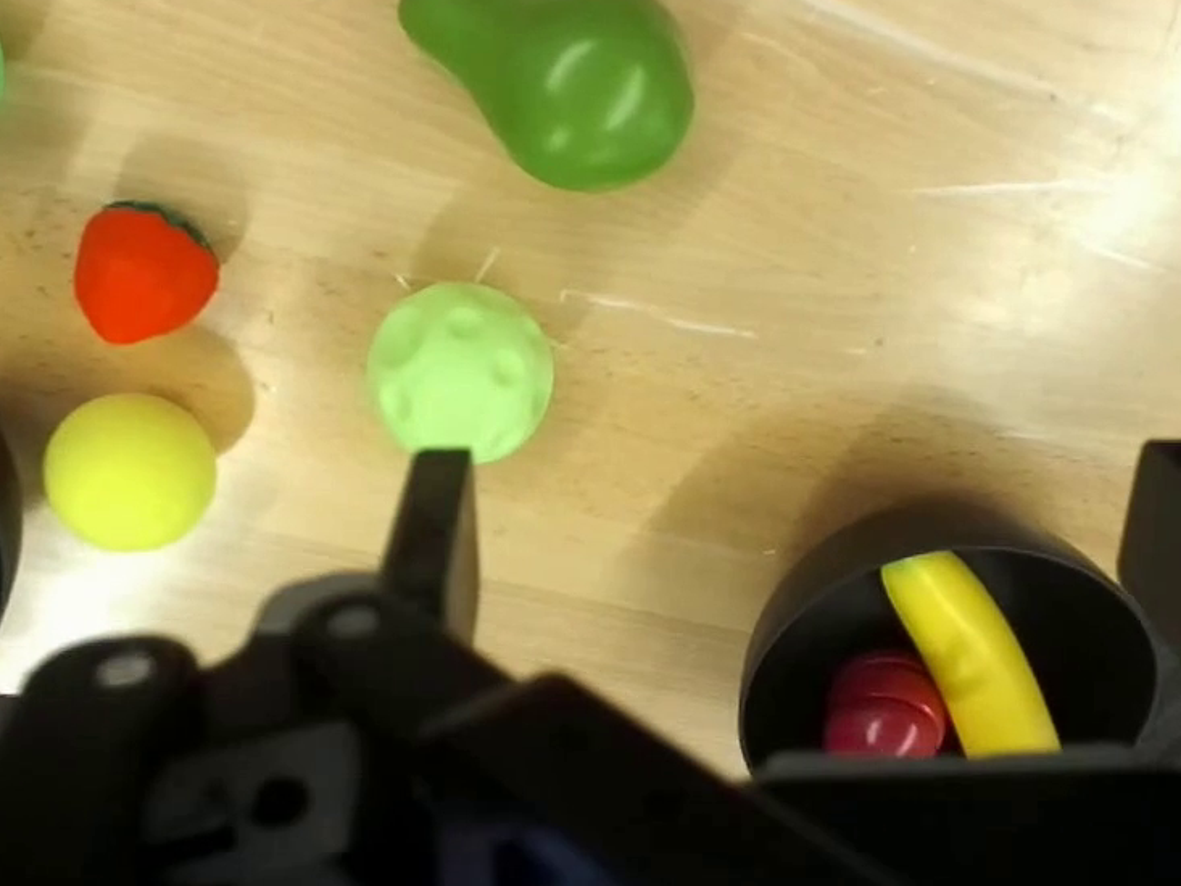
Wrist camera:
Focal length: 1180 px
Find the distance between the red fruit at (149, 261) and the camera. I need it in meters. 0.394 meters.
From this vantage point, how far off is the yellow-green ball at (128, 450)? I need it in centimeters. 42.3 centimeters.
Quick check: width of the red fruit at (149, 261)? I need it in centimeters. 4.5 centimeters.
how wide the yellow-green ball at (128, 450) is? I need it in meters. 0.059 meters.
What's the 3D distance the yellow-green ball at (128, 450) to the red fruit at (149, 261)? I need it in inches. 2.8 inches.
